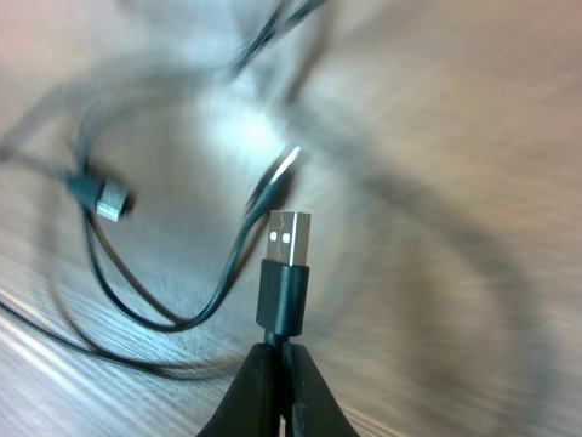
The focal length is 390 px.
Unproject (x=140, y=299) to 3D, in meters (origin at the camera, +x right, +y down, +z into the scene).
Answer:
(-0.072, 0.038, 0.185)

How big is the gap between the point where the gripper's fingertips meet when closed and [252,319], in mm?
71

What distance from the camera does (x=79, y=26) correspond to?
0.194m

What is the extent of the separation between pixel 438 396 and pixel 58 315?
7.40 inches

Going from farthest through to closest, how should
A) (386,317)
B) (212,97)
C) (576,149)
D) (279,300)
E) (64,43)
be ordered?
(64,43) → (212,97) → (386,317) → (576,149) → (279,300)

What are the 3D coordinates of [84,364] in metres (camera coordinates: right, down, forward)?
(-0.107, 0.076, 0.200)

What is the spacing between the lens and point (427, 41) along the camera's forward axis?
5.39 inches

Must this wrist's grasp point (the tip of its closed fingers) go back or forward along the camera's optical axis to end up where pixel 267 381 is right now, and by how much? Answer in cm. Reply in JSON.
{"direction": "back", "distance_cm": 2.3}

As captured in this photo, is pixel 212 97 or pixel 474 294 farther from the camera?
pixel 212 97

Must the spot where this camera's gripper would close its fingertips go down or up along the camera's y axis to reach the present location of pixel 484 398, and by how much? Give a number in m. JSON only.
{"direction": "down", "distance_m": 0.027}

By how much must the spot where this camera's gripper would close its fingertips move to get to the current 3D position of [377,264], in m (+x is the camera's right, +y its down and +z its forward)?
(0.034, -0.018, 0.050)

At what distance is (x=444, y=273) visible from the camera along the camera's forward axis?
137 mm

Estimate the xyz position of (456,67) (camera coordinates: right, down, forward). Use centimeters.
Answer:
(5.6, -5.1, 13.4)

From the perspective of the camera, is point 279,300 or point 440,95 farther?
point 440,95

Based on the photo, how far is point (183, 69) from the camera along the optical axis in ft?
0.566

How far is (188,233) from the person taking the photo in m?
0.174

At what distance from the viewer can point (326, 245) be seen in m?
0.152

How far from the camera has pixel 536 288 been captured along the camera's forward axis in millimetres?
128

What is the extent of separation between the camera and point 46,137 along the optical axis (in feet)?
0.670

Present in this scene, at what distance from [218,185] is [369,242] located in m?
0.068

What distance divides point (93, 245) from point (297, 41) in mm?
137

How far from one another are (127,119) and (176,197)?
0.046m

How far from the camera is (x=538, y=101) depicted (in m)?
0.126

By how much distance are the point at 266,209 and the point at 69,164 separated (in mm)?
114

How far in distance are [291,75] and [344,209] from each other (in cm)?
5.7

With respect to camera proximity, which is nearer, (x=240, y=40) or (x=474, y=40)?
(x=474, y=40)

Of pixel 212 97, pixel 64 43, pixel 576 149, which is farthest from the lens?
pixel 64 43
